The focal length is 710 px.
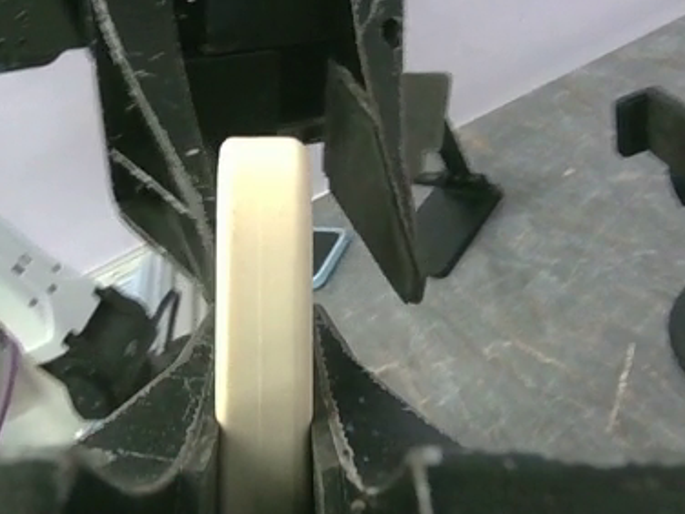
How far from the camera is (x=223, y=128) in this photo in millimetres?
232

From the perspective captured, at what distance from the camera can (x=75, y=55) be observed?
2.422ft

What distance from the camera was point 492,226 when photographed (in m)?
0.647

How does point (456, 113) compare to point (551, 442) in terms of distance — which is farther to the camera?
point (456, 113)

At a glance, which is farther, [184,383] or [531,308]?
[531,308]

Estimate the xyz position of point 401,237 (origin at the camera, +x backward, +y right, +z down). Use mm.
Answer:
(-204, 16, -6)

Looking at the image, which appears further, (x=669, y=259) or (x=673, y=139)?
(x=669, y=259)

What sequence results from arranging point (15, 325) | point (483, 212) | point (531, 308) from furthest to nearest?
point (483, 212) → point (531, 308) → point (15, 325)

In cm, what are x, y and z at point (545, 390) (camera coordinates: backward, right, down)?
(-51.0, 13.9, 9.2)

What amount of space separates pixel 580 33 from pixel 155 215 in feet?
2.360

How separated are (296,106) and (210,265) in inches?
2.93

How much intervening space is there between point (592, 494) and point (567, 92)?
757 millimetres

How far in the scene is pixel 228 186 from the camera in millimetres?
90

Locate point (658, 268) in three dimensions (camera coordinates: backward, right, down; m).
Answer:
(-0.541, 0.230, 0.008)

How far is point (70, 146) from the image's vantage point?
80.2 cm

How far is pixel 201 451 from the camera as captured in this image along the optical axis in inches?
2.99

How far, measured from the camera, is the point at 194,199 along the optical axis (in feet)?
0.624

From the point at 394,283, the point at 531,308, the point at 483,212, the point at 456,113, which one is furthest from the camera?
the point at 456,113

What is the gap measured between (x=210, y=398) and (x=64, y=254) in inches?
34.07

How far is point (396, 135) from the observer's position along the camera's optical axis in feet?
0.684

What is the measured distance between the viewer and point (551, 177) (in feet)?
2.165

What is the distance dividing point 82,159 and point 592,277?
573 mm

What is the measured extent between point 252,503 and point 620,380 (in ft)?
1.500
